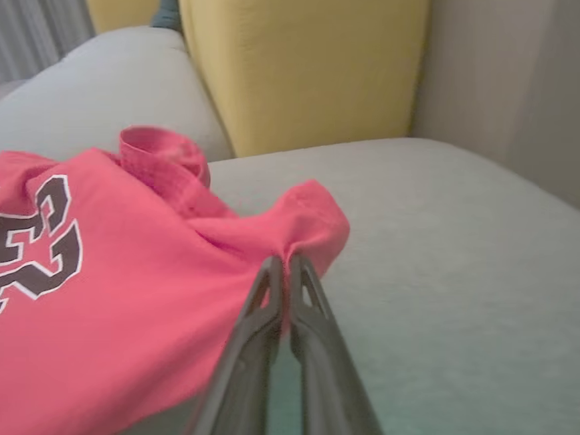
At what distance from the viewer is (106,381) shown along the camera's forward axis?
10.7cm

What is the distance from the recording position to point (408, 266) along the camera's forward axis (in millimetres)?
227

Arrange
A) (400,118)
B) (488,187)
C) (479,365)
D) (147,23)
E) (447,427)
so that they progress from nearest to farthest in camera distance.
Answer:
(447,427) → (479,365) → (488,187) → (400,118) → (147,23)

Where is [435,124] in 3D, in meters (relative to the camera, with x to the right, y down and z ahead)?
(0.242, -0.155, 0.562)

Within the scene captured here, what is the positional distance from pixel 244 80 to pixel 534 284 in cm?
43.3

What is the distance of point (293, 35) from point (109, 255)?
0.41 m

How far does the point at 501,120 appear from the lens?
1.480ft

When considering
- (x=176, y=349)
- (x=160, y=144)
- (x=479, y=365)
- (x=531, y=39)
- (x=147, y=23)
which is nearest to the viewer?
(x=176, y=349)

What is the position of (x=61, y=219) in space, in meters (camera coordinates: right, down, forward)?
(-0.136, 0.001, 0.191)

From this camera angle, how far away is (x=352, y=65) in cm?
50.1

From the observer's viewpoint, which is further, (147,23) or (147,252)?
(147,23)

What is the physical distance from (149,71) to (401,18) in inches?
29.14

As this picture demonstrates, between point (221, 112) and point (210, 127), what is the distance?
3.9 centimetres

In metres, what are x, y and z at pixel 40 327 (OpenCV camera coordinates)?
(-0.114, 0.050, 0.142)

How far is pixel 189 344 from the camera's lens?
106 millimetres

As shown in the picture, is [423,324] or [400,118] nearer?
[423,324]

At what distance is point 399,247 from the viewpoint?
0.24m

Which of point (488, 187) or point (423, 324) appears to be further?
point (488, 187)

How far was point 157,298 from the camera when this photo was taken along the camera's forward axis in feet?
0.42

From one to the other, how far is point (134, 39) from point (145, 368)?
6.504 ft

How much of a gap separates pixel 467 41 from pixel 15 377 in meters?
0.59

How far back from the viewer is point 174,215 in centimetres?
15.6

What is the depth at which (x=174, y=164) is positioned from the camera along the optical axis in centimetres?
21.0
